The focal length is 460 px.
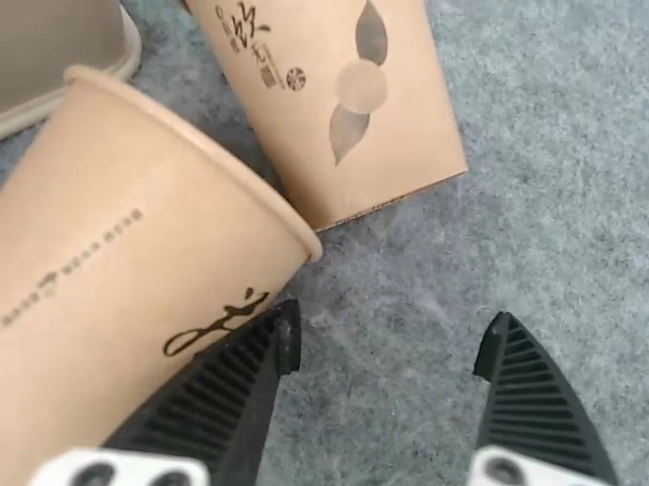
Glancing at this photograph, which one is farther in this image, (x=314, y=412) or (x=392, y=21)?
(x=314, y=412)

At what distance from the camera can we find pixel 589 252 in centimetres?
19.1

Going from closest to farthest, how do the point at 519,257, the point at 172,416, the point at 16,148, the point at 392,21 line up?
1. the point at 172,416
2. the point at 392,21
3. the point at 16,148
4. the point at 519,257

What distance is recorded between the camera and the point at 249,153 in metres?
0.16

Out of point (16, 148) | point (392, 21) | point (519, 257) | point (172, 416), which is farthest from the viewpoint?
point (519, 257)

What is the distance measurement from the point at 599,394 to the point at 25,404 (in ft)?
0.61

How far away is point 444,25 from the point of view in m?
0.20

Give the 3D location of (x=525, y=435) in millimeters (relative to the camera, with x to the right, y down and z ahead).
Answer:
(37, 37, 88)

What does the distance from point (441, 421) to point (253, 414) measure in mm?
89

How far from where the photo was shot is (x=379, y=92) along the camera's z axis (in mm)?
115

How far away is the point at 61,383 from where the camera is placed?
0.09 metres

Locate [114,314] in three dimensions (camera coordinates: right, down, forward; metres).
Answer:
(-0.041, 0.013, 0.086)

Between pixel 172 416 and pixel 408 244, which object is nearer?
pixel 172 416

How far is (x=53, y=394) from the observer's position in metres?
0.09

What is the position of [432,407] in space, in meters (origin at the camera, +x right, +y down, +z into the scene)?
(0.034, 0.057, 0.159)

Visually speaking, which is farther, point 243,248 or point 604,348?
point 604,348

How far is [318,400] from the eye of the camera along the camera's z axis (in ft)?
0.49

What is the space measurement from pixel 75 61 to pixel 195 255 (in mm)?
92

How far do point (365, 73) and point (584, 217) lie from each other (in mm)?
131

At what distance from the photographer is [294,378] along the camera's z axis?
0.490ft

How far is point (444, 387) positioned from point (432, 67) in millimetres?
106

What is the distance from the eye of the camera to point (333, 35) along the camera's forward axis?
11.3 cm

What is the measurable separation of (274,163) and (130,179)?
0.06 metres
